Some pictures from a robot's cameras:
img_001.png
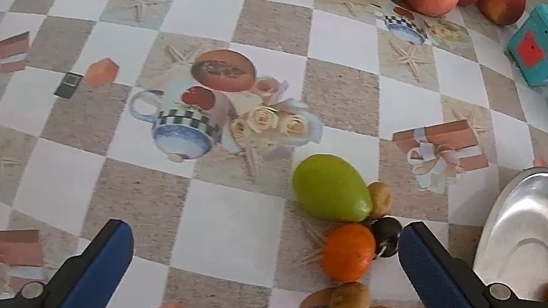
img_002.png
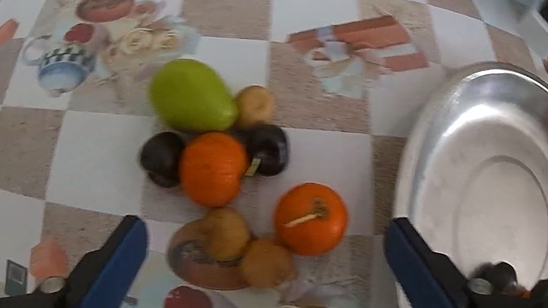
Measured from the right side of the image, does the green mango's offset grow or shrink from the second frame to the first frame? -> Shrink.
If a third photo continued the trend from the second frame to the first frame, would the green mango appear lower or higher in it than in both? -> Lower.
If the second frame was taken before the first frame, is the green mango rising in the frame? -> No.
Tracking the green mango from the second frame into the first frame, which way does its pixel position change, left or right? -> Right.
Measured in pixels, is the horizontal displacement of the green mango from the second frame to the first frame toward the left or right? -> Right.
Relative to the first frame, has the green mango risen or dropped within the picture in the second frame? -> Risen.
